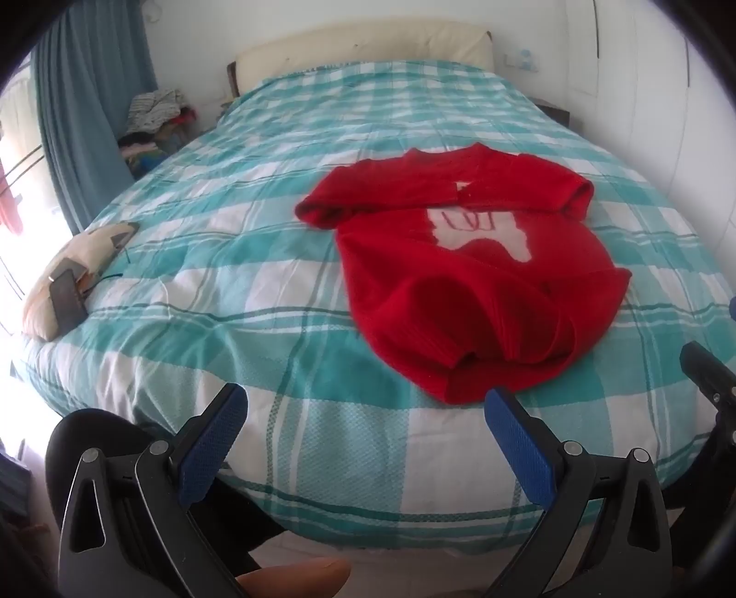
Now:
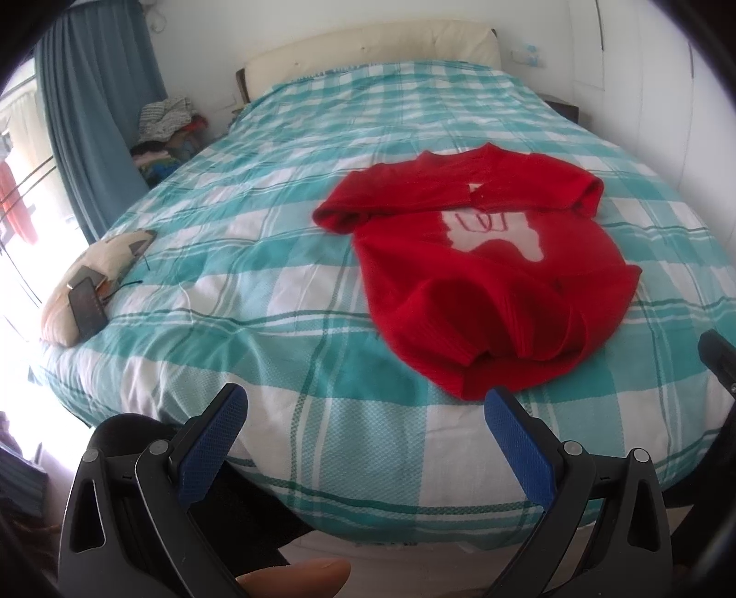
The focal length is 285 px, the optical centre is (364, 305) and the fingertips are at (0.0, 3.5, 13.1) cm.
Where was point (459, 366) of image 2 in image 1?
[443, 368]
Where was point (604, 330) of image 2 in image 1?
[593, 334]
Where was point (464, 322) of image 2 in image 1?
[449, 322]
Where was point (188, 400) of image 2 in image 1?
[162, 398]
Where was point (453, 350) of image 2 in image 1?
[438, 351]
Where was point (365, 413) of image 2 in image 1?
[344, 415]
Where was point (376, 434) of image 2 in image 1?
[355, 438]
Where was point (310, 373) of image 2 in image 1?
[287, 373]
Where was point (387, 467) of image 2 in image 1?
[367, 472]
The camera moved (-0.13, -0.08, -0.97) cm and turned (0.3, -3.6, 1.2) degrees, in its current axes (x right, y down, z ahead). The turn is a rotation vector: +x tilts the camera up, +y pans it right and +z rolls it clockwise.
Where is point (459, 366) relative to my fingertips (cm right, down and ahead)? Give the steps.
In image 1: (443, 368)
Lens distortion: small
Without the rotation = (443, 368) rotated by (-0.3, 3.6, -1.2) degrees = (464, 369)
Shift in x = 464 - 459 = 5 px, too small to triangulate
Depth by eye: about 19.4 cm
Right of the camera: about 6.8 cm
Down from the camera: about 4.4 cm
Offset = (right, down, depth) - fingertips = (6.8, 4.4, 19.4) - (0.0, 3.5, 13.1) = (6.8, 0.9, 6.3) cm
Between the fingers? no
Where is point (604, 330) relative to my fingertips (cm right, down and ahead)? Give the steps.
In image 1: (593, 334)
Lens distortion: too large to triangulate
Depth by eye: about 17.9 cm
Right of the camera: about 20.7 cm
Down from the camera: about 2.2 cm
Offset = (right, down, depth) - fingertips = (20.7, 2.2, 17.9) - (0.0, 3.5, 13.1) = (20.7, -1.3, 4.8) cm
Between the fingers? no
